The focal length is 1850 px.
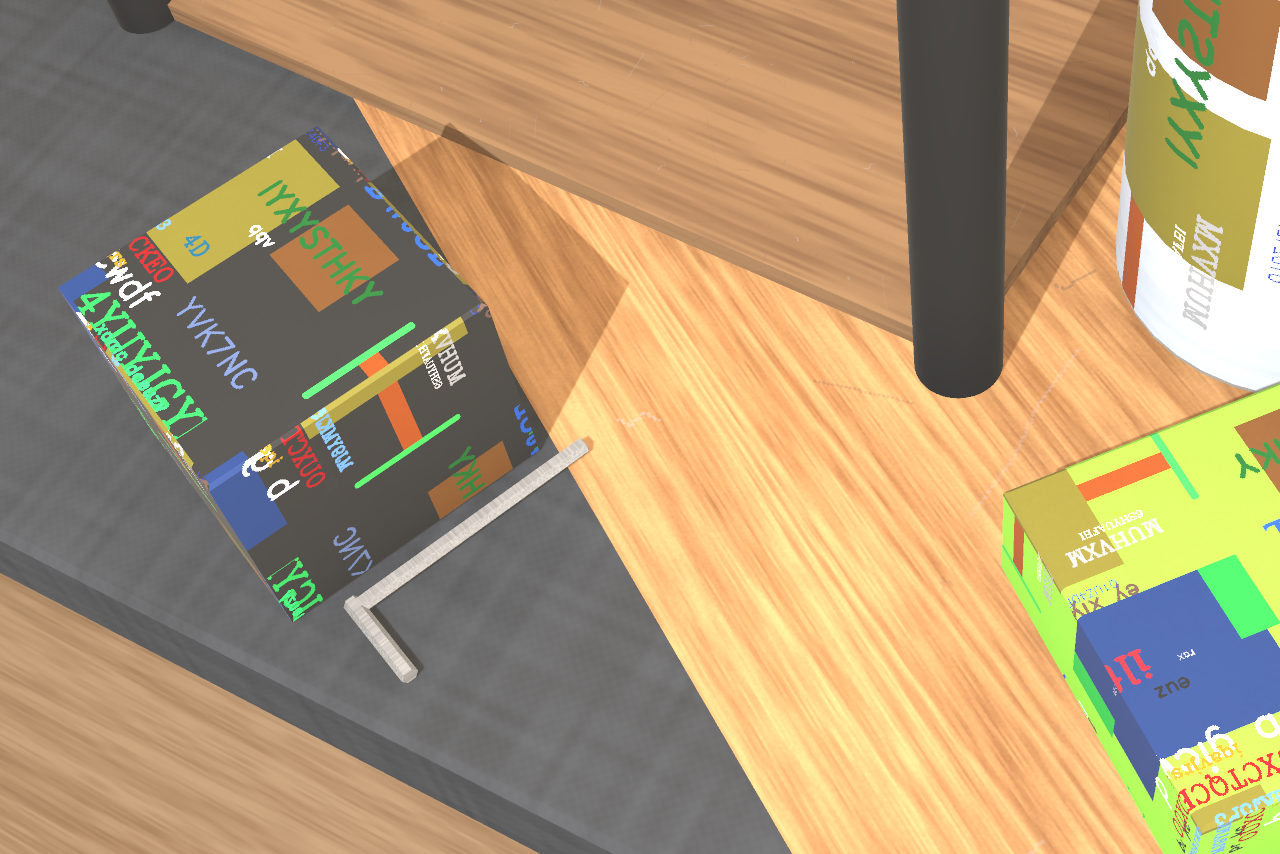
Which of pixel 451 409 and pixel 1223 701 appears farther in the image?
pixel 451 409

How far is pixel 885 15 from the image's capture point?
0.439 metres

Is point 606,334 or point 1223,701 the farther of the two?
point 606,334

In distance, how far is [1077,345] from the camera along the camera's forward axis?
38.4 centimetres

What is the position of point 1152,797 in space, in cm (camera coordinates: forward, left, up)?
(31.4, -8.7, -6.3)

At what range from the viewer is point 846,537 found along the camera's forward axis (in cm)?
36.6

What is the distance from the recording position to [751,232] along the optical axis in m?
0.407

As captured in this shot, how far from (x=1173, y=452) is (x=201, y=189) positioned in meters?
0.241

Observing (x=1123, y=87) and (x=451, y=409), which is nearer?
(x=451, y=409)

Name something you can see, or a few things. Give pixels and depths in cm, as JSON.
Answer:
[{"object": "hex key", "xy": [441, 549], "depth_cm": 37.6}]

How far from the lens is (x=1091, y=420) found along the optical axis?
0.373 m

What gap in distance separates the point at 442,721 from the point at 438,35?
184mm

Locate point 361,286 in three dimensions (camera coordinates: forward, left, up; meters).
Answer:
(0.354, 0.053, 0.027)

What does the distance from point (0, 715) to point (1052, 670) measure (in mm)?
1300

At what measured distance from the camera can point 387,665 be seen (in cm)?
36.6

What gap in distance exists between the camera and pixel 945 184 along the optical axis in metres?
0.327

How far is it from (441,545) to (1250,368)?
0.538 feet

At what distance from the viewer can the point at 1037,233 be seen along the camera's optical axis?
39.5 cm
